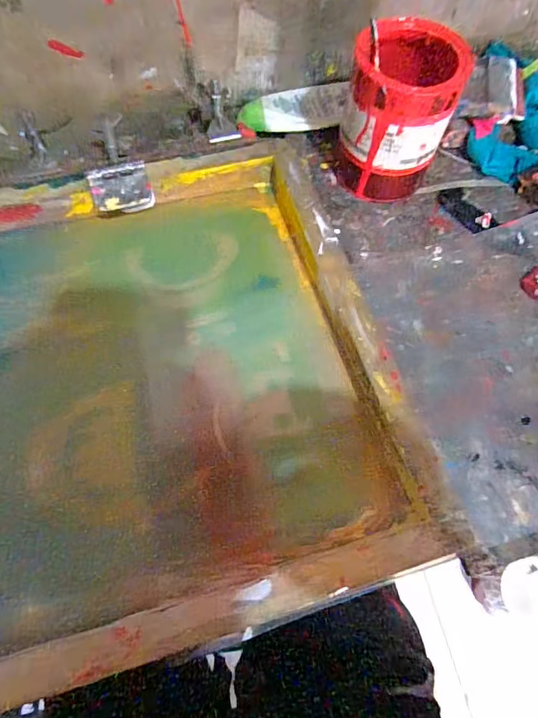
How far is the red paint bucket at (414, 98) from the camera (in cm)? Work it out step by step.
Opposite edges: (420, 17), (386, 202)
Actual size ~ 19.8 cm
Size in the image = sqrt((420 - 386)**2 + (202 - 17)**2) = 188 px
Focal length ~ 450 px
Distance from the camera = focal length * actual size / size in the image = 450 * 19.8 / 188 = 47.4 cm
